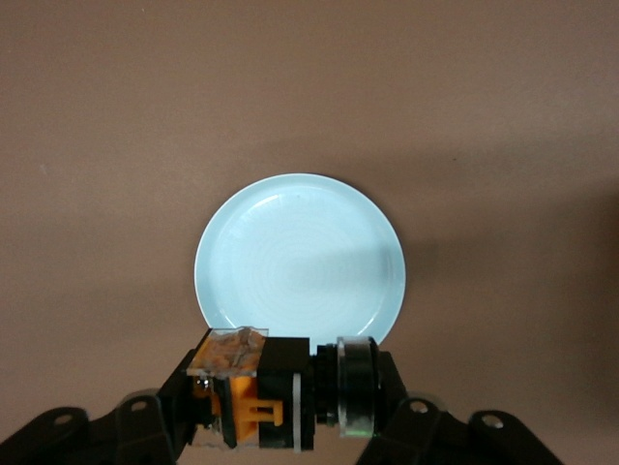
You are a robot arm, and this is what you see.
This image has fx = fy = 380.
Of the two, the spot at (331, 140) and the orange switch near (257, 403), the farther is the spot at (331, 140).
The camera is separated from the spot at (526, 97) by 317 mm.
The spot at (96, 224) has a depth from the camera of 341 mm.
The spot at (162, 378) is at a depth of 366 mm.
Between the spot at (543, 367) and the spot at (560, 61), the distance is 277 mm.
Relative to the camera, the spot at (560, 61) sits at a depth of 311 mm.
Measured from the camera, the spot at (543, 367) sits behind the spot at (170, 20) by 47 mm.
